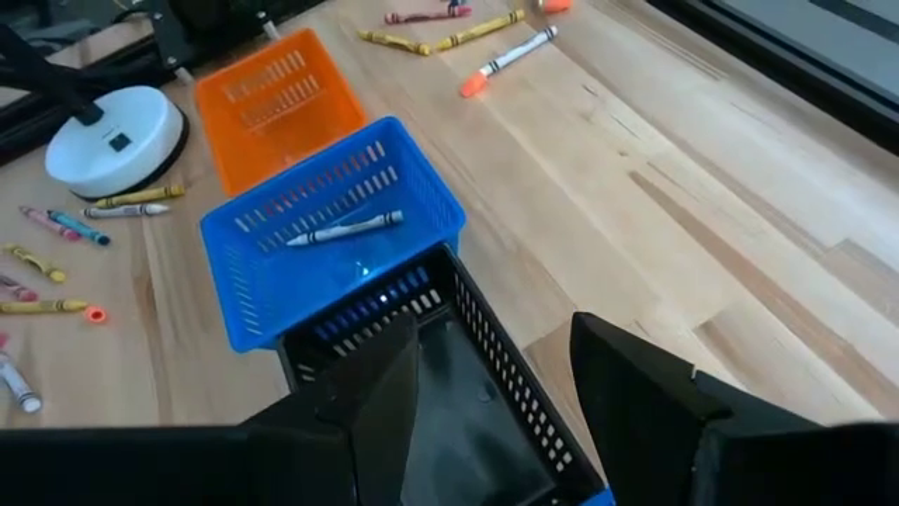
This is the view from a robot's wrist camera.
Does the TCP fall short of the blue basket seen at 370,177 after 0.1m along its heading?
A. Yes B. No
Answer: A
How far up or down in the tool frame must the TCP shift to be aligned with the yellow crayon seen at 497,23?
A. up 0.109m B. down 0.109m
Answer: A
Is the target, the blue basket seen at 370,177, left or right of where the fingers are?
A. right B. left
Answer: B
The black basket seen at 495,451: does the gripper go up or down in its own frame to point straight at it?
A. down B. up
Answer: A
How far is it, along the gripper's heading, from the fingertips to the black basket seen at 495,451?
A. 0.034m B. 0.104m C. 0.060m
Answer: B
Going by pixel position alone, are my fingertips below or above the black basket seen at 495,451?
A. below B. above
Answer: B
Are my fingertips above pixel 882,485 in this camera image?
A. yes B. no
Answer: A
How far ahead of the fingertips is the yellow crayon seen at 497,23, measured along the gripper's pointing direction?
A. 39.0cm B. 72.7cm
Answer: A
